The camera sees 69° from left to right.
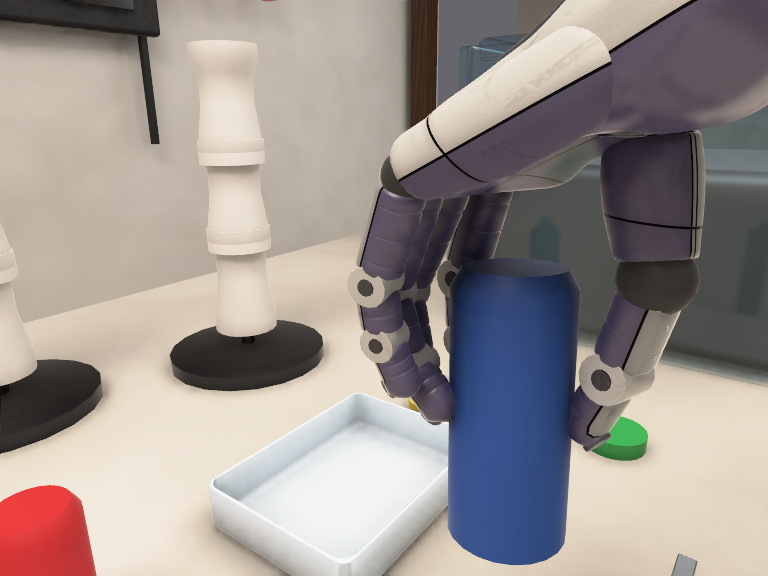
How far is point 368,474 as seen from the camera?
451 millimetres

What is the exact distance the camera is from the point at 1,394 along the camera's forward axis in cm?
55.2

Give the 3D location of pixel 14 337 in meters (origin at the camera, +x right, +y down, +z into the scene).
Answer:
(-0.351, 0.047, 0.534)

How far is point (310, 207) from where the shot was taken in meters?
2.442

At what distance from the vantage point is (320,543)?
37.9cm

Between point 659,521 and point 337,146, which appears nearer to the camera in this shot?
point 659,521

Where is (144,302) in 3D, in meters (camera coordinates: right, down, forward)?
(-0.378, 0.023, 0.887)

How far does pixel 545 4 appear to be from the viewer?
12.466 feet

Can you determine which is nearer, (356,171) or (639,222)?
(639,222)

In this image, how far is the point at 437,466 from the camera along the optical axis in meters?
0.461

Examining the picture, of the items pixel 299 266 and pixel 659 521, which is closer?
pixel 659 521

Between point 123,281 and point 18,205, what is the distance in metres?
0.379

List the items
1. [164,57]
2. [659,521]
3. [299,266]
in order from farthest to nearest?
[164,57] → [299,266] → [659,521]

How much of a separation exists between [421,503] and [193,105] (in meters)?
1.832

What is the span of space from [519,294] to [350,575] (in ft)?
0.757

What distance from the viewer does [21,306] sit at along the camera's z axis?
1576 millimetres

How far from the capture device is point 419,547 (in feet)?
1.242

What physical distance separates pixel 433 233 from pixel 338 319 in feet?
2.020

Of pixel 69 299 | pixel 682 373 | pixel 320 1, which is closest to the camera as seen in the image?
pixel 682 373

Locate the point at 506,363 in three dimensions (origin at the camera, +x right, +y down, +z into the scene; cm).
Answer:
(3.9, 2.4, 17.8)

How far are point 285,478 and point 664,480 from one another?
30.0 centimetres

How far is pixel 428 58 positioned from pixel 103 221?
1.761 m

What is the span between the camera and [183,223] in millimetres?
1948
